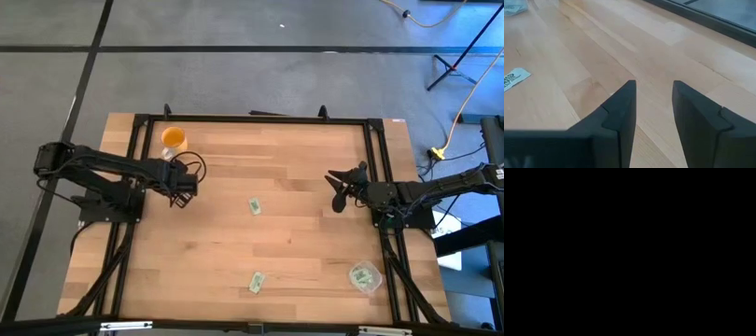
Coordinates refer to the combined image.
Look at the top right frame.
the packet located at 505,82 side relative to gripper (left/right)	Left
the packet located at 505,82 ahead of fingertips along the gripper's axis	6.8 inches
